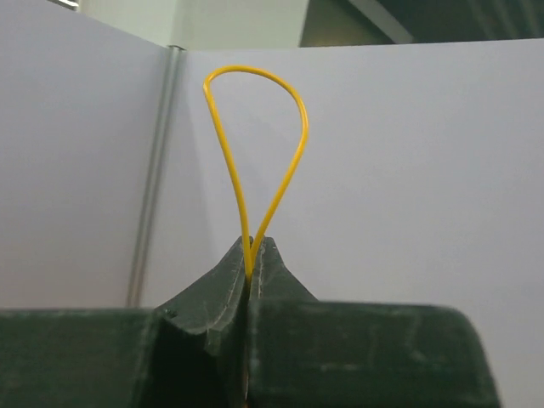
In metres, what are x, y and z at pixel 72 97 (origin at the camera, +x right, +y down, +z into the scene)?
(-0.408, -0.218, 0.733)

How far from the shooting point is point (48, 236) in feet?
2.501

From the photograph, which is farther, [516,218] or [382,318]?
[516,218]

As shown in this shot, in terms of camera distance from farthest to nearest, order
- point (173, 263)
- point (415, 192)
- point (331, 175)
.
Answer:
1. point (173, 263)
2. point (331, 175)
3. point (415, 192)

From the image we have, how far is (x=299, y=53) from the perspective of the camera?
24.89 inches

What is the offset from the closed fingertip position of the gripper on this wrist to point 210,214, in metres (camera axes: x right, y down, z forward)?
(-0.122, 0.005, 0.624)

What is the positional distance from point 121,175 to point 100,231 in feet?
0.458

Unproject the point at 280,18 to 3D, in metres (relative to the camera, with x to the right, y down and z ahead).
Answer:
(0.051, -1.061, 2.071)

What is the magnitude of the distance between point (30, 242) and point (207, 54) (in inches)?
21.50

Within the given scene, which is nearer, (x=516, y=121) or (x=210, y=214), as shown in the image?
(x=516, y=121)

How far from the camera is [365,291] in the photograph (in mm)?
539

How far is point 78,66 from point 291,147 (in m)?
0.472

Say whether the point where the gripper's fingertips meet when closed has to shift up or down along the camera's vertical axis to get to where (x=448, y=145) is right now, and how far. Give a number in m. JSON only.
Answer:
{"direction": "up", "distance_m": 0.091}

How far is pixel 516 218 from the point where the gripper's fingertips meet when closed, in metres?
0.392

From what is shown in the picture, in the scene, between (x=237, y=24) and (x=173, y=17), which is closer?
(x=173, y=17)

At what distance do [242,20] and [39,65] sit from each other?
4.738 ft

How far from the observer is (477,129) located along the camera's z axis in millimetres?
444

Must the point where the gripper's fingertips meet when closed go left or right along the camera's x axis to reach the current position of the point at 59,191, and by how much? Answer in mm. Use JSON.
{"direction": "left", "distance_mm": 440}

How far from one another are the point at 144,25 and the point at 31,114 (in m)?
1.276

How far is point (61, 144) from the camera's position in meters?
0.740

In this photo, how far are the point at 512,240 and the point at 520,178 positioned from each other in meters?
0.071

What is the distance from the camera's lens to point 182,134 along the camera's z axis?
84.2cm

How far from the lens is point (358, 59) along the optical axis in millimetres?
556

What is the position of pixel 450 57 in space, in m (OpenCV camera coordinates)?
(0.229, -0.189, 0.468)

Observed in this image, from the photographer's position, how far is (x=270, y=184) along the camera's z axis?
0.668 m

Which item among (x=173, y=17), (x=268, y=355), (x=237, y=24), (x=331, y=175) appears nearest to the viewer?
(x=268, y=355)

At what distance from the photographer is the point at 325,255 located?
0.585 metres
